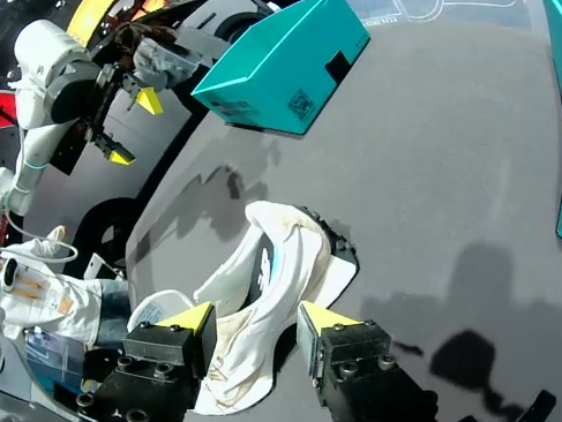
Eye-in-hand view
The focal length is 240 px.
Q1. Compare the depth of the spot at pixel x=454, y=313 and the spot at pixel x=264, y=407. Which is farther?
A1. spot at pixel x=264, y=407

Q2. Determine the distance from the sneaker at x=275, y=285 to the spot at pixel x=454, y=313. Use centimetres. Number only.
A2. 16.3

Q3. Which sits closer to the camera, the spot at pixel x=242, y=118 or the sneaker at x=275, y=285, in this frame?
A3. sneaker at x=275, y=285

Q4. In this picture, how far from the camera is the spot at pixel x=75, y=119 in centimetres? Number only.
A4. 24.1

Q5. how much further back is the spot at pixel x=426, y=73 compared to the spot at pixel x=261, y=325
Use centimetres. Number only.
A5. 8.8

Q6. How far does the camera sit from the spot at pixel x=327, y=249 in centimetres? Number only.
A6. 22.1

